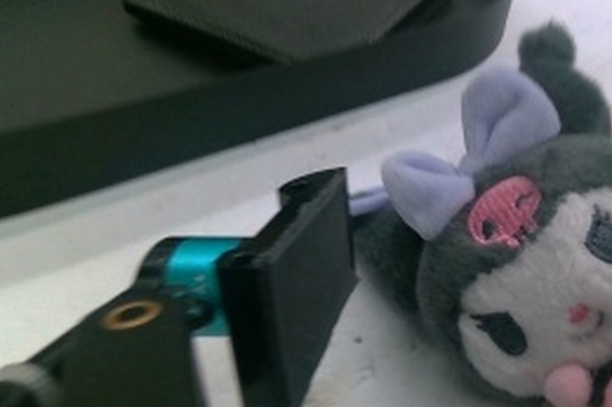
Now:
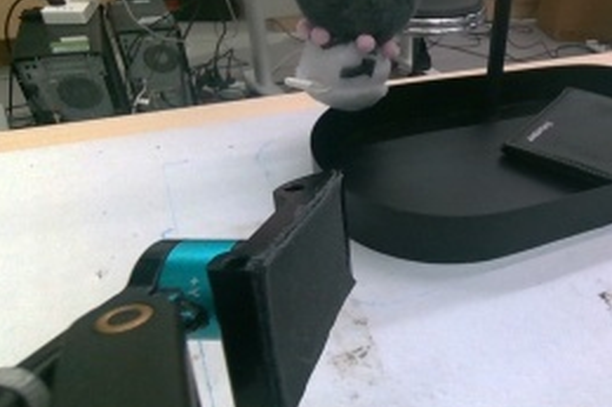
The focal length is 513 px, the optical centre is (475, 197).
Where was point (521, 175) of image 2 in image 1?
[154, 54]
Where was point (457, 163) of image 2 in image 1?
[43, 34]
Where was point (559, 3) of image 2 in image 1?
out of view
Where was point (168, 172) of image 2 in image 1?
out of view
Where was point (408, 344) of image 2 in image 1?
out of view
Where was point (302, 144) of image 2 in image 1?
out of view
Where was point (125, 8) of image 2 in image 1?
out of view
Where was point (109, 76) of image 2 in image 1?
out of view
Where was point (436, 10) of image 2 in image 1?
out of view
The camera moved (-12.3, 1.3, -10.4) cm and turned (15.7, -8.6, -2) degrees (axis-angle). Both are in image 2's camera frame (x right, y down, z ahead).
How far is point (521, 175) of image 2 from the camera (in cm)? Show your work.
Same point in image 1: (154, 54)
Lens distortion: small
Without the rotation = (154, 54) rotated by (-15.7, 8.6, 2) degrees = (264, 195)
Disparity in x = 264 − 521 = -257 px
Pixels from centre = 264 − 475 = -211 px
Depth = (focal length × move right − pixels from centre × move ahead) / disparity = (513 × (-12.3) − (-211) × (-10.4)) / (-257) = (-6309.9 − 2194.4) / (-257) = -8504.3 / (-257) = 33.1 cm
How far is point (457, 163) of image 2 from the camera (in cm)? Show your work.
Same point in image 1: (43, 34)
Lens distortion: small
Without the rotation = (43, 34) rotated by (-15.7, 8.6, 2) degrees = (179, 177)
Disparity in x = 179 − 457 = -278 px
Pixels from centre = 179 − 475 = -296 px
Depth = (focal length × move right − pixels from centre × move ahead) / disparity = (513 × (-12.3) − (-296) × (-10.4)) / (-278) = (-6309.9 − 3078.4) / (-278) = -9388.3 / (-278) = 33.8 cm
